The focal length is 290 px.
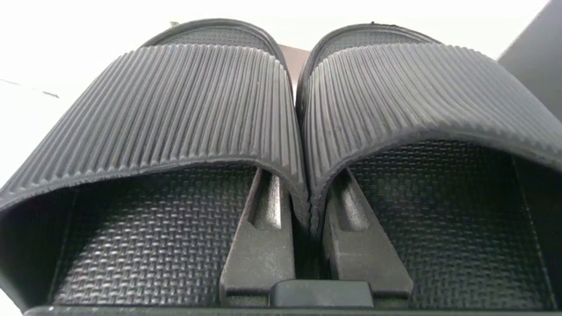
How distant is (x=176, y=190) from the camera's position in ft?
0.335

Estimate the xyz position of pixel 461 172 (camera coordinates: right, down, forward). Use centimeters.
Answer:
(6.8, 0.6, 10.8)

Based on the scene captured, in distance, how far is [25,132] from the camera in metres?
1.267

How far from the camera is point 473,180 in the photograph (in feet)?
0.344

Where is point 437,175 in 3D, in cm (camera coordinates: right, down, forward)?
(6.0, 0.8, 10.9)

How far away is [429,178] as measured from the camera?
0.109m

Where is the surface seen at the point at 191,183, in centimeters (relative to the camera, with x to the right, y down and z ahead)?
(-3.1, 1.0, 10.4)

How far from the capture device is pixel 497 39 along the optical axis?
53.9cm

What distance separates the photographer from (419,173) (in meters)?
0.111

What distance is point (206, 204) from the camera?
100 mm

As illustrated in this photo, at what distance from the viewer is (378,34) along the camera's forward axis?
0.143 metres

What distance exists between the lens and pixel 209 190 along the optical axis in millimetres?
103
